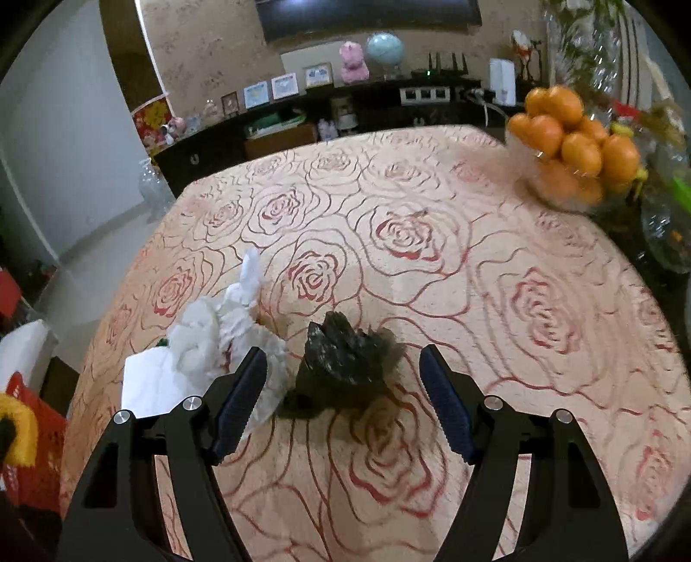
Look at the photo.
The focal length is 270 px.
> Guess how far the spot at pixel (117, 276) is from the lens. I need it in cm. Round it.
The spot at pixel (117, 276) appears at a camera distance of 114 cm.
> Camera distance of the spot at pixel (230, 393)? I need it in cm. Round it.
The spot at pixel (230, 393) is at a depth of 8 cm.
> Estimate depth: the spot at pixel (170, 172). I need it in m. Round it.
The spot at pixel (170, 172) lies at roughly 1.12 m from the camera.
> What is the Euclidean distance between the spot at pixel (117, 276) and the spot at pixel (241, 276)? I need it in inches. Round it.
The vector from the spot at pixel (117, 276) to the spot at pixel (241, 276) has a length of 62 in.
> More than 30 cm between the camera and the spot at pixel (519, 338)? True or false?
False
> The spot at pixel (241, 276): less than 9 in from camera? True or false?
True
